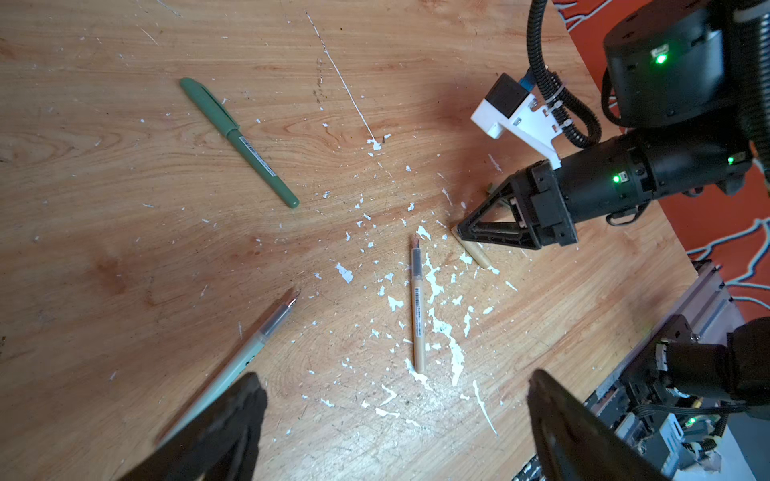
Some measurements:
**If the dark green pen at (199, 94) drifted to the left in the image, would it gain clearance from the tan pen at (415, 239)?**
yes

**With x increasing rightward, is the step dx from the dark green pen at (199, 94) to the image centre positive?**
yes

